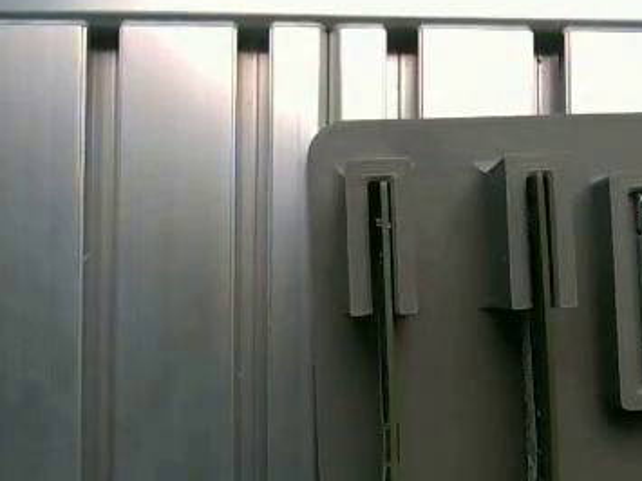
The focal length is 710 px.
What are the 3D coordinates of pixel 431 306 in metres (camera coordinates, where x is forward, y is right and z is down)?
(0.175, 0.027, 0.016)

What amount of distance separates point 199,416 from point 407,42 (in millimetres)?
114

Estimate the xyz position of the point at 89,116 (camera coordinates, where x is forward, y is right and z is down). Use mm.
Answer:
(193, -61, -33)

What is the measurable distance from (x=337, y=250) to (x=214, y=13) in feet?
0.236

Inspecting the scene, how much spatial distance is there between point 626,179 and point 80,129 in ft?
0.460

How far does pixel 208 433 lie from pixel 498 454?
0.242 ft

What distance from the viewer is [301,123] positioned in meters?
0.190

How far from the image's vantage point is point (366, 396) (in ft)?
0.572

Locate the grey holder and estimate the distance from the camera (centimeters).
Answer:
(471, 427), 17.2 centimeters

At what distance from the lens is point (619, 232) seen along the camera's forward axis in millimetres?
167

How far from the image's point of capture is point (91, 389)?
7.33 inches

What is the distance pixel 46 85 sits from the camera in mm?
193

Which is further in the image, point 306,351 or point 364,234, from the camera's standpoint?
point 306,351

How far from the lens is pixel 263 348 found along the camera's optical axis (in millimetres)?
186

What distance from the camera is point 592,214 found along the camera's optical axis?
0.175m

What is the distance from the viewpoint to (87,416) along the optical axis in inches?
7.31

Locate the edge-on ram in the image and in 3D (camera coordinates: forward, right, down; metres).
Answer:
(384, 375), at (0.167, 0.015, 0.032)

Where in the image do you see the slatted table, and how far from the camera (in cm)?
(20, 375), 18.7 cm
